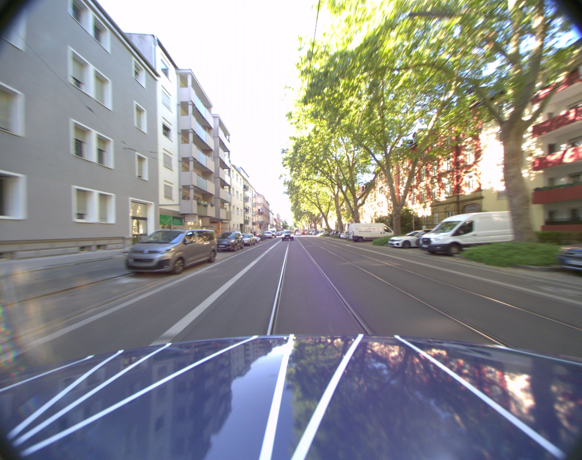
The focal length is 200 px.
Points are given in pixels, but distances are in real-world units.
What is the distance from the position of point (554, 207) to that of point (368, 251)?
54.8 feet

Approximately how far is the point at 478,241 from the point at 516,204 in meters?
2.76

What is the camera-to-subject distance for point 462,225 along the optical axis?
37.2 ft

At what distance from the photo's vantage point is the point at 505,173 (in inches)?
375

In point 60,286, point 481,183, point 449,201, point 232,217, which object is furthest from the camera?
point 232,217

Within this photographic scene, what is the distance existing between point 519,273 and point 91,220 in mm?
19807

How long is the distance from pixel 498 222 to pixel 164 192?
23.7m

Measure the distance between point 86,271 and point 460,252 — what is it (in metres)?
18.5

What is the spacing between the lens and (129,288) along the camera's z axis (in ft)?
22.3

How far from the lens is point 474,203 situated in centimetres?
2362

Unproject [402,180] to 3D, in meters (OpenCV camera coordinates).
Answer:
(20.87, -9.75, 38.59)

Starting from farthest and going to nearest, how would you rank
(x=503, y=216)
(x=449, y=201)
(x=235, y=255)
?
(x=449, y=201) > (x=235, y=255) > (x=503, y=216)

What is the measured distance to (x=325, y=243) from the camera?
25282mm

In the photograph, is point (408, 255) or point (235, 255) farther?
point (235, 255)

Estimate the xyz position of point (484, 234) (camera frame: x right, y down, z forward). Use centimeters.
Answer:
(1058, 11, 1123)

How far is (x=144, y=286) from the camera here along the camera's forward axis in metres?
7.04

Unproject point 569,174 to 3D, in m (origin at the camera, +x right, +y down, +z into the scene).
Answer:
(22.10, -4.62, 16.31)

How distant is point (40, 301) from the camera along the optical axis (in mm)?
5396

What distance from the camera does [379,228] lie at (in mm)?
25912

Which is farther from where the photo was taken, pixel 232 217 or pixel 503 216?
pixel 232 217

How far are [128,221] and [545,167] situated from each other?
3144 cm

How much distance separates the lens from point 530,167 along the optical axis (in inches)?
706

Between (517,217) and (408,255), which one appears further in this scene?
(408,255)
